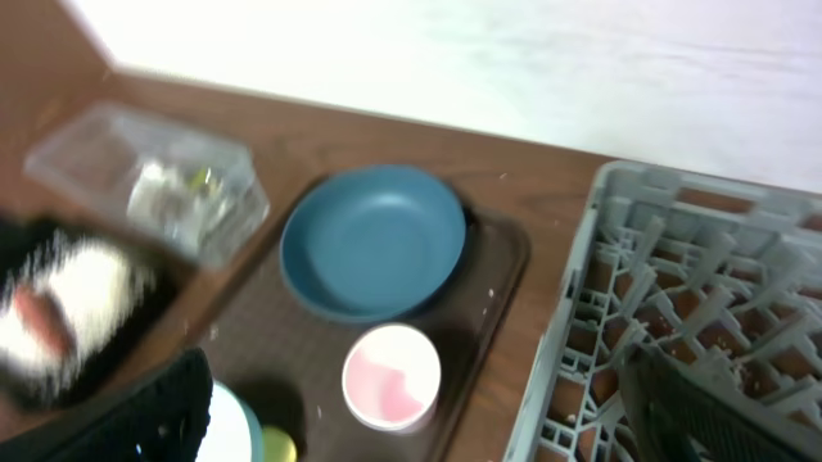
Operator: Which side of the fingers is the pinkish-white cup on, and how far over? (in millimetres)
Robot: left by 15 mm
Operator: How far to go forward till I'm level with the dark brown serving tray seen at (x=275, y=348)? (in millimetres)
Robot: 273 mm
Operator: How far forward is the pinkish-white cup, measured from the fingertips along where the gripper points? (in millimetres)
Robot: 220 mm
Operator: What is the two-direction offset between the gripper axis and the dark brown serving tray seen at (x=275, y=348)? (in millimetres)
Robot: left by 140 mm, down by 225 mm
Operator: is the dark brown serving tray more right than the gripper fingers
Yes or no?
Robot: no
